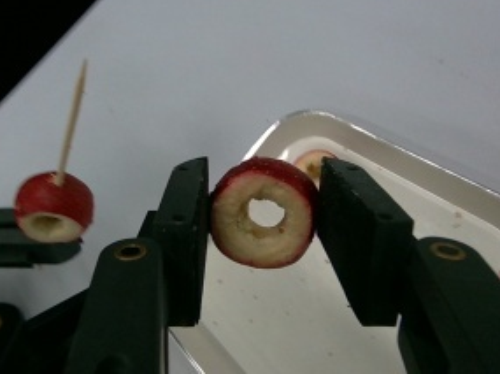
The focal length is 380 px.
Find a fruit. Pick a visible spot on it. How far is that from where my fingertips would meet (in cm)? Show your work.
Where the fingertips would meet: at (261, 185), depth ≈ 11.2 cm
Fruit: at (264, 246), depth ≈ 8.4 cm
Forward = object depth − fingertip depth = 8.4 − 11.2 = -2.8 cm
Right of the fingertips ≈ -0.2 cm
Down from the fingertips ≈ 1.2 cm
Total distance = √(forward² + right² + down²) = √((-2.8)² + (-0.2)² + 1.2²) = 3.1 cm
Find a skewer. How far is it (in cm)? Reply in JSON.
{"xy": [57, 181], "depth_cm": 15.0}
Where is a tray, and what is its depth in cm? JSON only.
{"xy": [279, 325], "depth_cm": 19.5}
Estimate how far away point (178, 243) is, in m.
0.071
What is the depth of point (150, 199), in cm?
27.4
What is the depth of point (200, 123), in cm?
28.5
